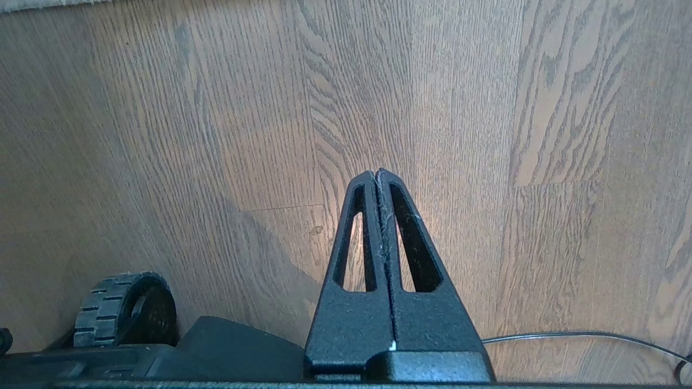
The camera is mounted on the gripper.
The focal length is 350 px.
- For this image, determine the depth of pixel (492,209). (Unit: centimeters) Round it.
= 47
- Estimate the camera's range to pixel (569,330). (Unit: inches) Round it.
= 22
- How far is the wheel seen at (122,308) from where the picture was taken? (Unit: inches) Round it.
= 17
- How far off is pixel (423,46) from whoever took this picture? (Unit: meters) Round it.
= 0.39
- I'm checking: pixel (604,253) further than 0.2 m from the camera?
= yes
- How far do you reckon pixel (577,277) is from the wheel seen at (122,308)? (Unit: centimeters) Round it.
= 62
